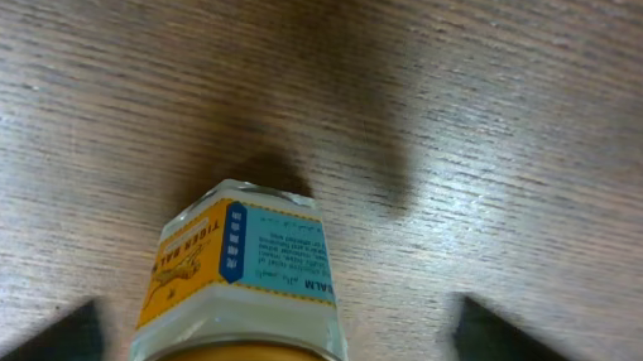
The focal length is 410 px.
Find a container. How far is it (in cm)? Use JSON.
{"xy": [238, 338], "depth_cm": 6.2}
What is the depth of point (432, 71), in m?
0.083
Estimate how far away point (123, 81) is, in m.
0.082
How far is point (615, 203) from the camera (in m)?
0.106
